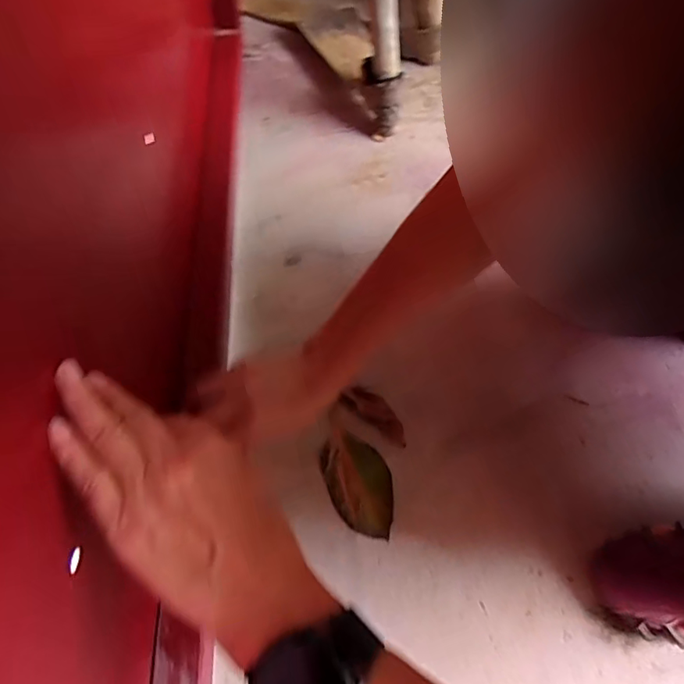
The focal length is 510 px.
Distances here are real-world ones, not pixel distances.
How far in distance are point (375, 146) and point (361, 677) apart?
73.3 centimetres

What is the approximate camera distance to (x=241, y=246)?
67.2 centimetres

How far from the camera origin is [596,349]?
62.1 centimetres

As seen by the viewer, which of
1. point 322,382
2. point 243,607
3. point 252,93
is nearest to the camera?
point 243,607

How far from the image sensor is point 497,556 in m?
0.502

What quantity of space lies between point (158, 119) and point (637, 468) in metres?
0.965

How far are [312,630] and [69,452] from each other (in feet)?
0.480

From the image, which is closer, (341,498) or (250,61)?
(341,498)

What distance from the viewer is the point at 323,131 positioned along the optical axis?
0.809 metres

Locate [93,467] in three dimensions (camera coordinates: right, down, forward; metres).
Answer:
(-0.123, 0.062, 0.251)

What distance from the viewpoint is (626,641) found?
46.9 centimetres

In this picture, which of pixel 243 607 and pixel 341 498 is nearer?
pixel 243 607

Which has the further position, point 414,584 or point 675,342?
point 675,342

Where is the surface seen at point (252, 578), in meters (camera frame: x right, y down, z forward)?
(-0.042, 0.112, 0.240)

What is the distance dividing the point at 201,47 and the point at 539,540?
34.13 inches

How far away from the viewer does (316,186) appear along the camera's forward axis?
746mm

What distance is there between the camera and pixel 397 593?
1.560ft

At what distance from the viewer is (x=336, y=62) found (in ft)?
2.781

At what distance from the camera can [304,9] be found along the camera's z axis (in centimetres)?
94.0

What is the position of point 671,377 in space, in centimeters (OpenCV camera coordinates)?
(39.7, 4.3, 61.0)

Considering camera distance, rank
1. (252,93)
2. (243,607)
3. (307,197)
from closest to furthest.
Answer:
(243,607), (307,197), (252,93)

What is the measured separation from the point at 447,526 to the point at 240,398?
252 mm

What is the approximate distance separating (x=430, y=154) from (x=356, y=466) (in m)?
0.492
